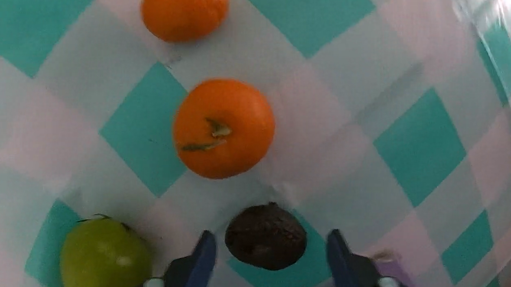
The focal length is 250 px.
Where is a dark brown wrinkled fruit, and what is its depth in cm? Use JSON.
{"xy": [265, 236], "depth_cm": 11.4}
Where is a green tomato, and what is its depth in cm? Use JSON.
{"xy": [105, 258], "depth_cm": 10.3}
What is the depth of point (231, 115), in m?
0.09
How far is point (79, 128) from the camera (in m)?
0.11
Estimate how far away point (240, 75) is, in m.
0.12
